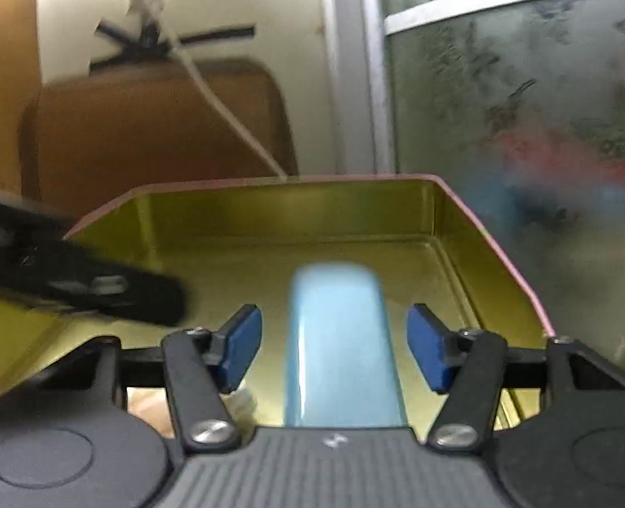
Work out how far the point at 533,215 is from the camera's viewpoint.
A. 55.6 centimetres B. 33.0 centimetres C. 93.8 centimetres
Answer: B
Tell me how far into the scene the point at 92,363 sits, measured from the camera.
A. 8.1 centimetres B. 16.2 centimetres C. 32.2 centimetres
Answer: A
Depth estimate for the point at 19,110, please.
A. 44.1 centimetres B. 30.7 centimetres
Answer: A
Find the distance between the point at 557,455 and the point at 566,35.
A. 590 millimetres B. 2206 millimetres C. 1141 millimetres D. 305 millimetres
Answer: D
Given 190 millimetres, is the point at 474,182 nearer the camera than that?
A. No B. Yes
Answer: A
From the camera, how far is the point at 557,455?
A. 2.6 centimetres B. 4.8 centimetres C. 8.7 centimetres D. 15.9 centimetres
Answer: B
